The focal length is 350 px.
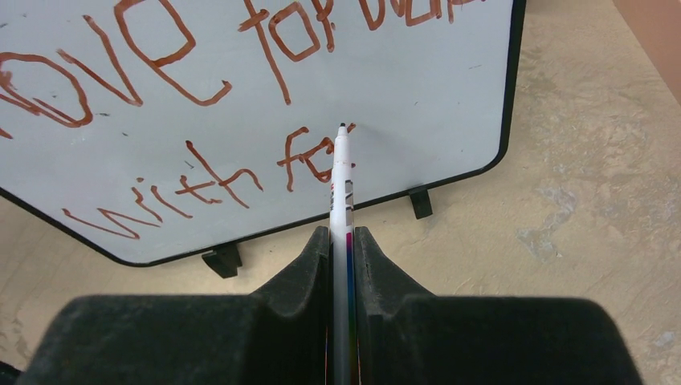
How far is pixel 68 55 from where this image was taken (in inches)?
5.83

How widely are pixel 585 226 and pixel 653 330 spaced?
0.292 ft

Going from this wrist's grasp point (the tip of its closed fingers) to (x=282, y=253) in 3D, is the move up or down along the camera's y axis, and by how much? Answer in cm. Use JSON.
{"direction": "down", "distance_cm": 3.1}

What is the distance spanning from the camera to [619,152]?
0.870 feet

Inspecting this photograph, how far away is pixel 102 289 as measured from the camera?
0.998 ft

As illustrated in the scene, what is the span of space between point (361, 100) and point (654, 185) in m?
0.240

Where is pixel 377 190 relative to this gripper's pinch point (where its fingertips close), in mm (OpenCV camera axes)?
(24, -21, 100)

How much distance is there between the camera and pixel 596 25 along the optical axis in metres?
0.271

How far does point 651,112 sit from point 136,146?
1.177 ft

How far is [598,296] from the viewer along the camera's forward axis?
262mm

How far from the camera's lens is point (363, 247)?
114 mm

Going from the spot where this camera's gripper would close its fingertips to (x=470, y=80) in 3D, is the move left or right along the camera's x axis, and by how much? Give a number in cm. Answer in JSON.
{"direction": "right", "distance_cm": 6.9}

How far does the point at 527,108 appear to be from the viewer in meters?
0.274

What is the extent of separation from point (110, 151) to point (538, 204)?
292 mm

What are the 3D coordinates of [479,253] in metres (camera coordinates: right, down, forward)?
(0.104, 0.043, 0.273)

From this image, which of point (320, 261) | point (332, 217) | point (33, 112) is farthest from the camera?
point (33, 112)

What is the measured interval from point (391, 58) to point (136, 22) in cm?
11.3

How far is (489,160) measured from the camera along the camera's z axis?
24.0 centimetres

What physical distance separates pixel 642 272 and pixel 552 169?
100mm

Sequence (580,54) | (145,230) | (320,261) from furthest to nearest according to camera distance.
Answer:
1. (580,54)
2. (145,230)
3. (320,261)

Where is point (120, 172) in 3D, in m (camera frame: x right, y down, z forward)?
(-0.132, -0.015, 0.203)

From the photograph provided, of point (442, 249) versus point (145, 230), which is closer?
point (145, 230)

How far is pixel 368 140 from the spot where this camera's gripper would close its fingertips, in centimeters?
8.2

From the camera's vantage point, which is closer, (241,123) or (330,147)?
(241,123)

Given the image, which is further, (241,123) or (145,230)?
(145,230)

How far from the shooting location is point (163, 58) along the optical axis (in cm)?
15.7

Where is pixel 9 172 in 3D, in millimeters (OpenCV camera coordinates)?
(-184, -14, 188)
